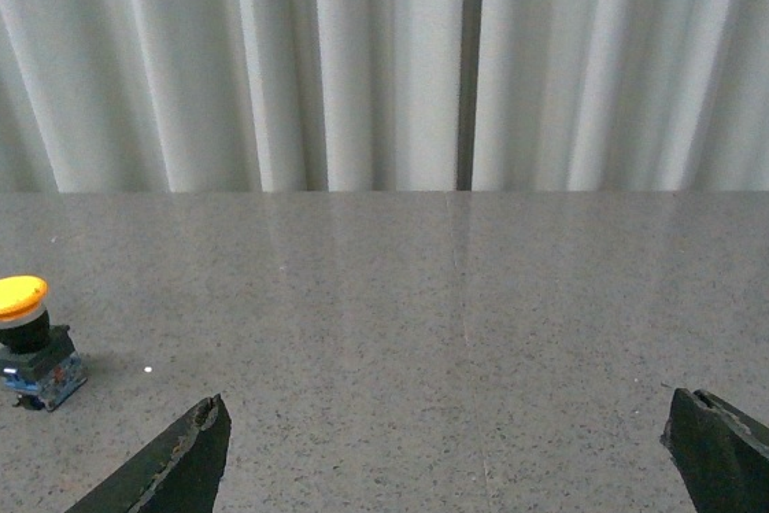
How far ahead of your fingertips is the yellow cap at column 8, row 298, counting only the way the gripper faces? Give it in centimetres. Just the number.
18
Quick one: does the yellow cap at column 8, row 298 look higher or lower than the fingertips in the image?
higher
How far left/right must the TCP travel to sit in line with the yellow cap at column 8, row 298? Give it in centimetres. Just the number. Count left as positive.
22
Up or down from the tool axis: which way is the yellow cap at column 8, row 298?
down
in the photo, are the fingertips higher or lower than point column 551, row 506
higher
